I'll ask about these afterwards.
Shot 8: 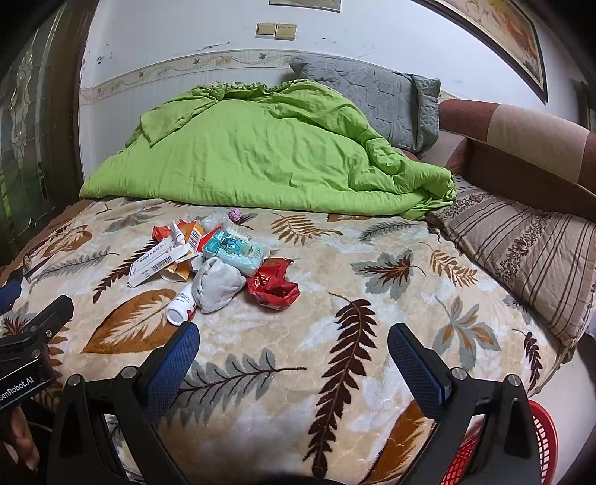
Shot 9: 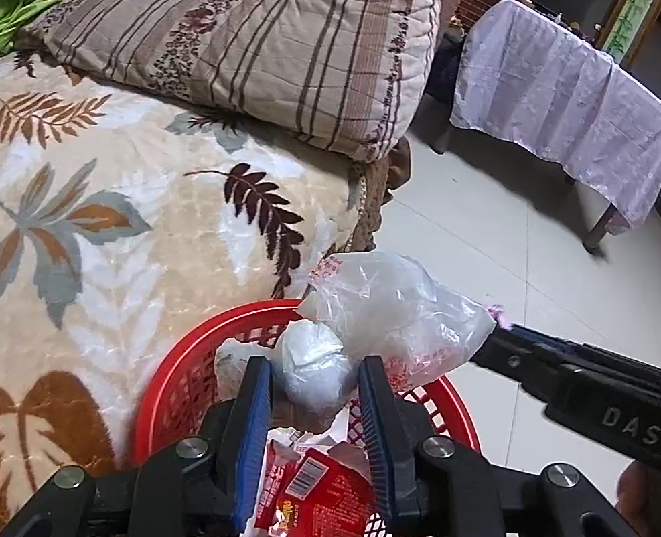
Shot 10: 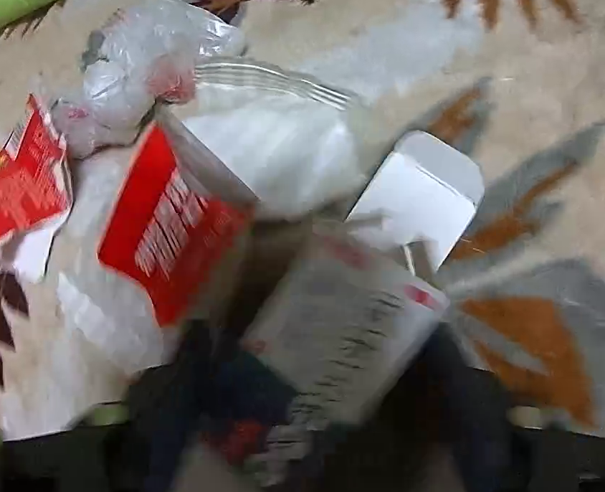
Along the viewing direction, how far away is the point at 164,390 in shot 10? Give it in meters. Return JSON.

{"estimate_m": 0.086}

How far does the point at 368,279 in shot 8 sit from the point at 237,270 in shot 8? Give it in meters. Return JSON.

{"estimate_m": 0.211}

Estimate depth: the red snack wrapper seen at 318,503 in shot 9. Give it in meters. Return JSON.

{"estimate_m": 0.247}

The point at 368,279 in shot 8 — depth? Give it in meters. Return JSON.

{"estimate_m": 0.364}

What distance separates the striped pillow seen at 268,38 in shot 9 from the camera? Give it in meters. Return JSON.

{"estimate_m": 0.406}

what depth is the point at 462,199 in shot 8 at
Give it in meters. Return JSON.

{"estimate_m": 0.569}

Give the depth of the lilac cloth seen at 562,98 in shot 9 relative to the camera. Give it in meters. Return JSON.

{"estimate_m": 1.374}

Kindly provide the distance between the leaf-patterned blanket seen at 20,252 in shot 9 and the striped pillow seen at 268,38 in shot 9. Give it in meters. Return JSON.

{"estimate_m": 0.338}

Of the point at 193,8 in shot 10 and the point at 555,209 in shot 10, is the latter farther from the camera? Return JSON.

{"estimate": false}

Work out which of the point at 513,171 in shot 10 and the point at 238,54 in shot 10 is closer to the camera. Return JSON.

{"estimate": "point at 513,171 in shot 10"}

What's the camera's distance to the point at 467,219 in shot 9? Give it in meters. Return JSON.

{"estimate_m": 1.377}

